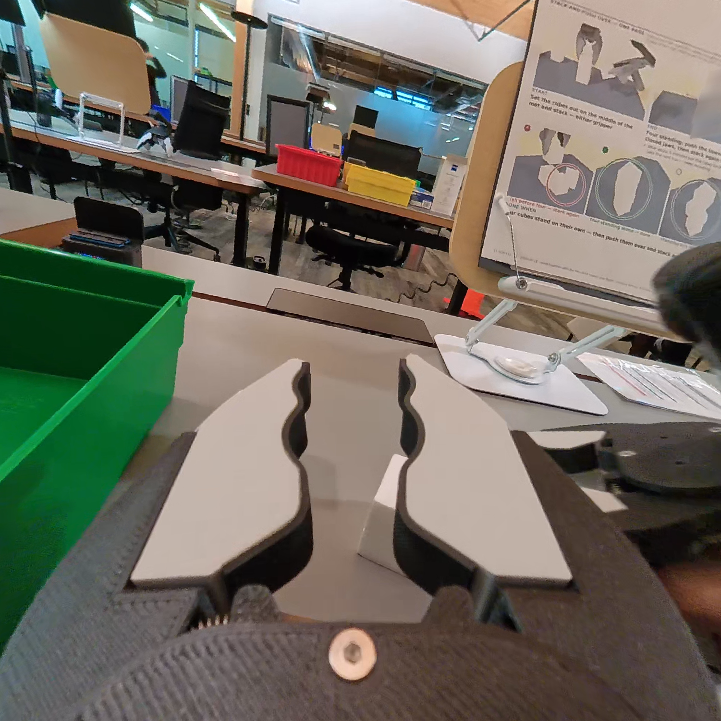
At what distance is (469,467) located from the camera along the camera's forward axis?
0.081 meters

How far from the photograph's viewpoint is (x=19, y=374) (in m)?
0.308

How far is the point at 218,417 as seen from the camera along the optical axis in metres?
0.097

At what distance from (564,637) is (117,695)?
2.31 inches

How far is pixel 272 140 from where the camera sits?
2375 millimetres

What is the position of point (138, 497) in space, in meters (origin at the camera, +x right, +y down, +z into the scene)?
(-0.044, 0.028, 0.075)

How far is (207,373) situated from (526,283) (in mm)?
336

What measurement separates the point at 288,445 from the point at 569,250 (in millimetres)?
432

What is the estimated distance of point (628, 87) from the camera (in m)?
0.432

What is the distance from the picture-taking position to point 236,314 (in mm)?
516

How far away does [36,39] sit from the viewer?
283.3 centimetres

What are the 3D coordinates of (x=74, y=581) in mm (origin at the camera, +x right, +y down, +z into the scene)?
(-46, 36, 60)

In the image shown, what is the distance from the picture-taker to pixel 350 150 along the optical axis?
2433mm

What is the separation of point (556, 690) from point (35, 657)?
0.069 m

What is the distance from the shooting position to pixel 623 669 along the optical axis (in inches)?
1.91

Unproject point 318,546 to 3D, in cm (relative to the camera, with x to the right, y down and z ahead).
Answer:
(-2.7, 11.9, 23.5)
